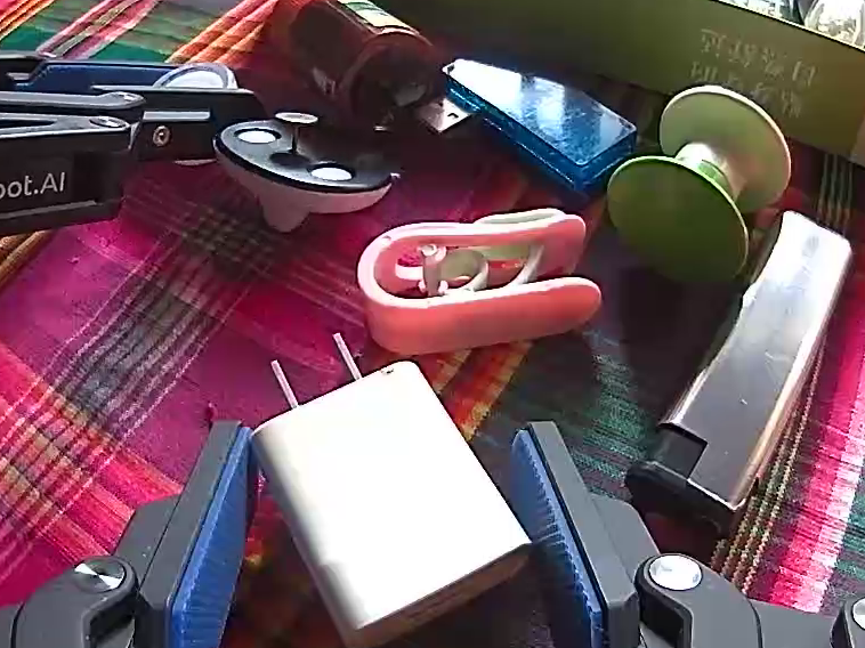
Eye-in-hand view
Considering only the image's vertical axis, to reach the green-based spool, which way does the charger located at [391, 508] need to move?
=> up
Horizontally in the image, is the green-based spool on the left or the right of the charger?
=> right
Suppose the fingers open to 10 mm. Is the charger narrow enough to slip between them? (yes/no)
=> no
